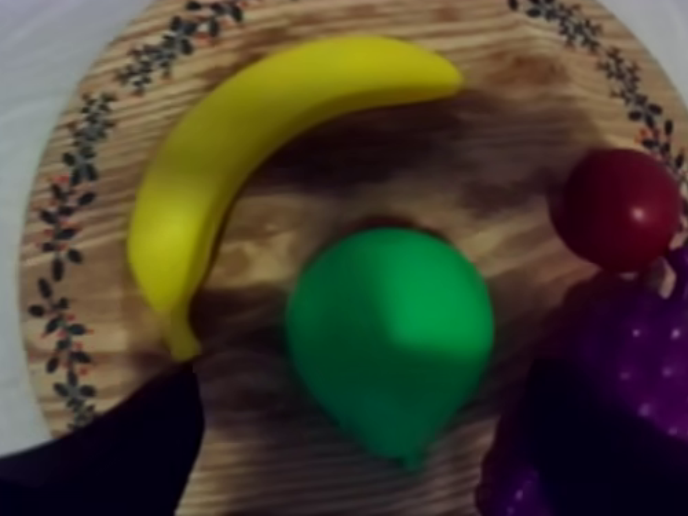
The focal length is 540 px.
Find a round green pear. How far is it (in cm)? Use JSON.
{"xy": [390, 315], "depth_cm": 15.4}
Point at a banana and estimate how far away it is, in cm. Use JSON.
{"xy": [335, 76], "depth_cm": 18.2}
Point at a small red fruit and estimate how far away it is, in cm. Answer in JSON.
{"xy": [617, 204], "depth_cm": 17.6}
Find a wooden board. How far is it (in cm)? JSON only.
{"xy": [443, 167], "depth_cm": 21.1}
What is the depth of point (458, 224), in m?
0.21
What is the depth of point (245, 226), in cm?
20.3
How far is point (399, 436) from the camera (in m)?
0.16
